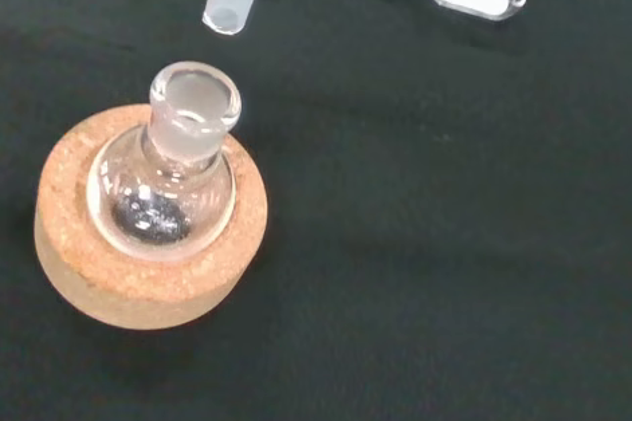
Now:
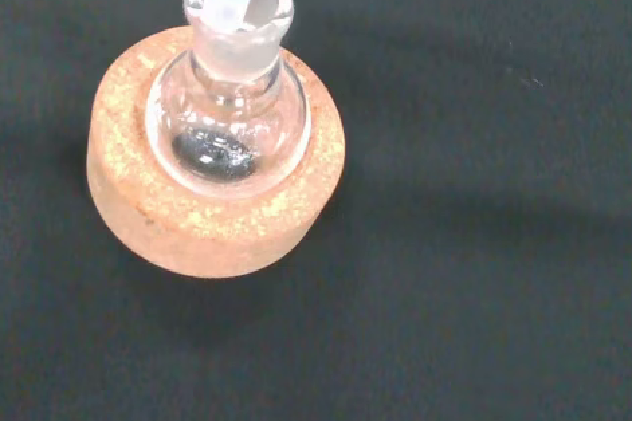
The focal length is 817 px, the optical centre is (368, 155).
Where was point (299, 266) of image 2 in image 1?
[229, 315]
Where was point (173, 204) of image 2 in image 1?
[112, 269]
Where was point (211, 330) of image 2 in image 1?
[148, 376]
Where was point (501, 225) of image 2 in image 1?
[412, 270]
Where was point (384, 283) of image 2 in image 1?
[306, 327]
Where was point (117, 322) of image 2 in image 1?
[63, 373]
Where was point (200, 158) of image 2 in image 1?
[137, 225]
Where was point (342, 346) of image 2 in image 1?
[267, 386]
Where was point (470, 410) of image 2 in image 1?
out of view
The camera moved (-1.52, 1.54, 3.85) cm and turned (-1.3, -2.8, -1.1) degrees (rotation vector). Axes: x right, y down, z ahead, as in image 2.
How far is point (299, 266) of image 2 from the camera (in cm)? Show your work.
Same point in image 1: (229, 315)
Lens distortion: small
Without the rotation = (229, 315) rotated by (1.3, 2.8, 1.1) degrees = (267, 292)
Disparity in x = 267 − 299 = -32 px
Pixels from centre = 267 − 368 = -101 px
Depth = (focal length × move right − pixels from centre × move ahead) ÷ disparity = (817 × (-1.52) − (-101) × 3.85) ÷ (-32) = (-1241.84 − (-388.85)) ÷ (-32) = -852.99 ÷ (-32) = 26.7 cm
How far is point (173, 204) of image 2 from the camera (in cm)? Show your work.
Same point in image 1: (112, 269)
Lens distortion: small
Without the rotation = (112, 269) rotated by (1.3, 2.8, 1.1) degrees = (154, 244)
Disparity in y = 244 − 204 = 40 px
Pixels from centre = 244 − 155 = 89 px
Depth = (focal length × move down − pixels from centre × move ahead) ÷ disparity = (817 × 1.54 − 89 × 3.85) ÷ 40 = (1258.18 − 342.65) ÷ 40 = 915.53 ÷ 40 = 22.9 cm
